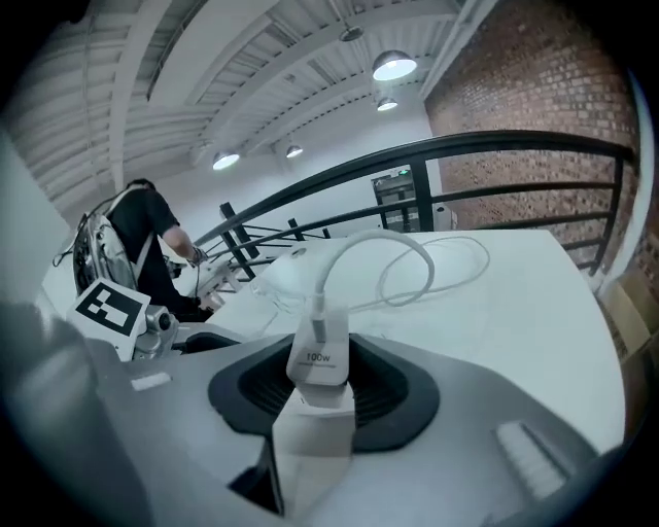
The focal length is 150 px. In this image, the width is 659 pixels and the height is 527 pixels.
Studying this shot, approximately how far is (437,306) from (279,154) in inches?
278.90

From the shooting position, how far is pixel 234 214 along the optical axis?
270.7cm

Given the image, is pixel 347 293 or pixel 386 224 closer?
pixel 347 293

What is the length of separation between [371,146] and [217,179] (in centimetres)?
482.0

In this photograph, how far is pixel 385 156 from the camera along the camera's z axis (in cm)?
52.2

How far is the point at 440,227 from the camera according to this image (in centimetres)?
425.8

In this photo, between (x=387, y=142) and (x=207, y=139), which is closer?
(x=207, y=139)

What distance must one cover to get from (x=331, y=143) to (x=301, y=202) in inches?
103.46

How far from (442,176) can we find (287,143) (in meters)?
5.594

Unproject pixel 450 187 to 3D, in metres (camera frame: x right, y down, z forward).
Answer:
(3.461, -2.021, 3.464)

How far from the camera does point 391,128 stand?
3.829 m

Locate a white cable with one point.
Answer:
[413, 257]

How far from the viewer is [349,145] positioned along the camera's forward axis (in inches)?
179.96

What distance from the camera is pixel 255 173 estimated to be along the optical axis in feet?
15.186

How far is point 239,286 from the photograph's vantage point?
3.322ft

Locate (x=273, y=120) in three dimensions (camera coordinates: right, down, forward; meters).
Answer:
(-1.504, -3.854, 3.322)

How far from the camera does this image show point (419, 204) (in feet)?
1.836

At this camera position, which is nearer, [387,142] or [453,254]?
[453,254]
